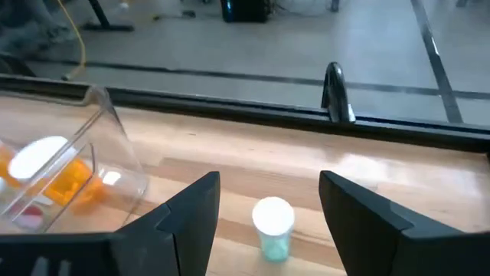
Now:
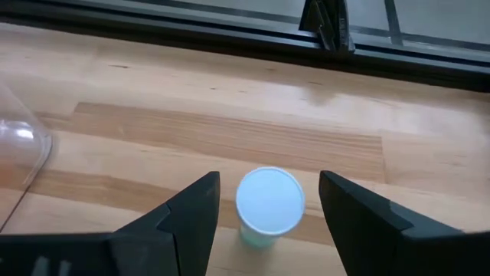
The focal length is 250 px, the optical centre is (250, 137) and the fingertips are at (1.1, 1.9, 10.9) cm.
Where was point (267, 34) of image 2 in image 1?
[290, 111]
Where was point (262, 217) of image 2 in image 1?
[270, 224]
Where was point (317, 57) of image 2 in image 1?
[329, 126]
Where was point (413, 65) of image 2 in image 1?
[405, 131]
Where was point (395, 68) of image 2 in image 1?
[392, 134]
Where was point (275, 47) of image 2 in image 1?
[295, 120]
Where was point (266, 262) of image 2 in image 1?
[281, 274]
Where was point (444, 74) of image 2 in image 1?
[435, 138]
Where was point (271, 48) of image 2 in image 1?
[293, 121]
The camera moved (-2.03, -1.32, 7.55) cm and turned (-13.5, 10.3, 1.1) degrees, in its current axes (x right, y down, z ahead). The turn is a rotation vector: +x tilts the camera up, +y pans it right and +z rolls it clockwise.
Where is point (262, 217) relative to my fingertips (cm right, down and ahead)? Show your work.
In image 1: (270, 224)
Lens distortion: small
With the camera's turn undone = (270, 224) rotated by (13.5, -10.3, -1.1) degrees = (226, 162)
Shift in y = 162 - 217 = -55 px
Pixels from centre = 162 - 137 = 25 px
Depth = (focal length · move down - pixels from centre · move ahead) / shift = (250 · (-1.32) - 25 · 7.55) / (-55) = (-330 - 188.75) / (-55) = -518.75 / (-55) = 9.4 cm
Right of the camera = (x - centre x) · depth / focal length = (262 - 250) · 9.4 / 250 = 0.5 cm
Down from the camera = (y - centre y) · depth / focal length = (217 - 137) · 9.4 / 250 = 3.0 cm
From the fingertips = (right, down, depth) - fingertips = (0.5, 3.0, 9.4) - (1.1, 1.9, 10.9) = (-0.6, 1.1, -1.5) cm
Would closing now pinch that exact spot? yes
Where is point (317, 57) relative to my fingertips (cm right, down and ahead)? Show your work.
In image 1: (329, 126)
Lens distortion: small
With the camera's turn undone = (329, 126) rotated by (13.5, -10.3, -1.1) degrees = (283, 66)
Shift in x = 283 - 317 = -34 px
Pixels from centre = 283 - 250 = 33 px
Depth = (focal length · move right - pixels from centre · move ahead) / shift = (250 · (-2.03) - 33 · 7.55) / (-34) = (-507.5 - 249.15) / (-34) = -756.65 / (-34) = 22.3 cm
Right of the camera = (x - centre x) · depth / focal length = (317 - 250) · 22.3 / 250 = 6.0 cm
Down from the camera = (y - centre y) · depth / focal length = (57 - 137) · 22.3 / 250 = -7.1 cm
From the fingertips = (right, down, depth) - fingertips = (6.0, -7.1, 22.3) - (1.1, 1.9, 10.9) = (4.9, -9.0, 11.4) cm
Would closing now pinch that exact spot? no
